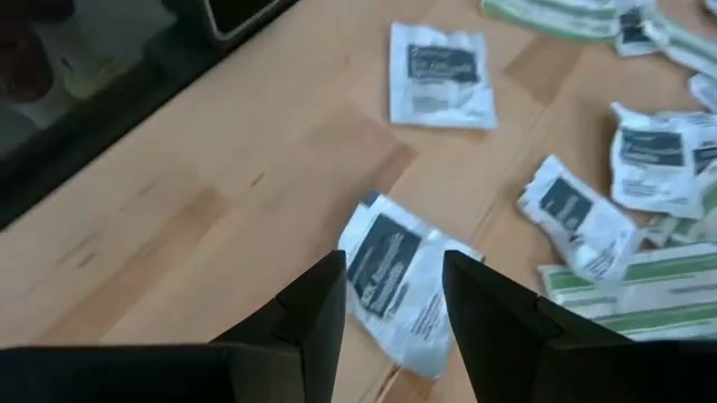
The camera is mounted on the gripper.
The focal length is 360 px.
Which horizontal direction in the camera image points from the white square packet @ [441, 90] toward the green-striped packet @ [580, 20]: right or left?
right

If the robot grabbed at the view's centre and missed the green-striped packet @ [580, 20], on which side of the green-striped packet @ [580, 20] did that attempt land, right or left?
left

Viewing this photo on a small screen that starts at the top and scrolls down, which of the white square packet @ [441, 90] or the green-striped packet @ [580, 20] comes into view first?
the green-striped packet

